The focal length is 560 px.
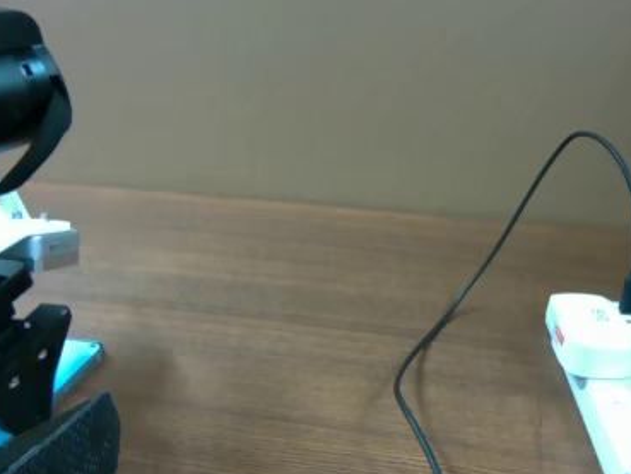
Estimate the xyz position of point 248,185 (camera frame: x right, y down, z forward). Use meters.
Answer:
(-0.075, -0.060, 0.662)

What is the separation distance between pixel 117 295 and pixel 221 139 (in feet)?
0.757

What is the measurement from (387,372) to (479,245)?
221 millimetres

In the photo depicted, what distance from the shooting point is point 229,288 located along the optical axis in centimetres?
48.9

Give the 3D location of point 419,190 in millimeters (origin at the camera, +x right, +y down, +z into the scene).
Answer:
(119, -52, 617)

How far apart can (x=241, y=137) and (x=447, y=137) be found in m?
0.229

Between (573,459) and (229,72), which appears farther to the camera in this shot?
(229,72)

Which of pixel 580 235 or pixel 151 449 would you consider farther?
pixel 580 235

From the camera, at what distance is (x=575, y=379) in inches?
13.79

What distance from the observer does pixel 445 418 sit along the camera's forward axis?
0.345m

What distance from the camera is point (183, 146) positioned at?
2.157ft

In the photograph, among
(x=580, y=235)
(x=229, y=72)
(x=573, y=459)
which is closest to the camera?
(x=573, y=459)

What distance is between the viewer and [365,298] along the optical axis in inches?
18.47

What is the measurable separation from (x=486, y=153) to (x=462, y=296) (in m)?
0.191

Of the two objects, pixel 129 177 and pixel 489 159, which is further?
pixel 129 177

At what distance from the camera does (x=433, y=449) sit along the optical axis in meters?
0.323

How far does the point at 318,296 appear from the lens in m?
0.474

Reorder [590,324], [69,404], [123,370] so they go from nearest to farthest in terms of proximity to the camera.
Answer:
[590,324], [69,404], [123,370]

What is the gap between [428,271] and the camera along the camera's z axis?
508 millimetres

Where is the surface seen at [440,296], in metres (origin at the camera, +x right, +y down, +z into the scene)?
(0.108, 0.051, 0.468)

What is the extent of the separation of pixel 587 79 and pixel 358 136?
243 millimetres

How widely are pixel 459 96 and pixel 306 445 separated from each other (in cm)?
38.4

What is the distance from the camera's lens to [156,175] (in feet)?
2.241
